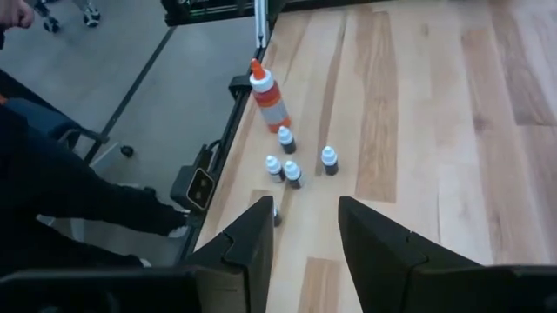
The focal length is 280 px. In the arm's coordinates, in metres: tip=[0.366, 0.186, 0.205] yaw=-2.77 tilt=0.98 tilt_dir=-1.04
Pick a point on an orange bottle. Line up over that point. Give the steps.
Orange bottle: pixel (265, 91)
Spot straight below the gripper: (339, 295)
Offset right in the image ≈ -0.060 m
Offset up in the image ≈ 0.221 m
Image right, in the arm's axes = (cos(yaw), sin(yaw)) = (cos(-2.77), sin(-2.77)) = (-0.932, -0.363)
Image up, in the arm's axes = (-sin(yaw), cos(yaw)) = (0.363, -0.932)
Move = offset right * image right + offset up * image up = -0.060 * (-0.932, -0.363) + 0.221 * (0.363, -0.932) = (0.136, -0.184) m
New position = tip + move = (0.366, 0.186) + (0.136, -0.184) = (0.502, 0.002) m
Distance to move = sqrt(0.136^2 + (-0.184)^2) = 0.229 m
Lined up before moving (within 0.02 m)? 0.229 >= 0.02, so no
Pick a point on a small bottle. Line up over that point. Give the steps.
Small bottle: pixel (287, 142)
Spot straight below the gripper: (339, 295)
Offset right in the image ≈ -0.045 m
Offset up in the image ≈ 0.180 m
Image right, in the arm's axes = (cos(yaw), sin(yaw)) = (cos(-2.77), sin(-2.77)) = (-0.932, -0.363)
Image up, in the arm's axes = (-sin(yaw), cos(yaw)) = (0.363, -0.932)
Move = offset right * image right + offset up * image up = -0.045 * (-0.932, -0.363) + 0.180 * (0.363, -0.932) = (0.107, -0.151) m
New position = tip + move = (0.366, 0.186) + (0.107, -0.151) = (0.473, 0.035) m
Distance to move = sqrt(0.107^2 + (-0.151)^2) = 0.185 m
Lined up before moving (within 0.02 m)? 0.185 >= 0.02, so no
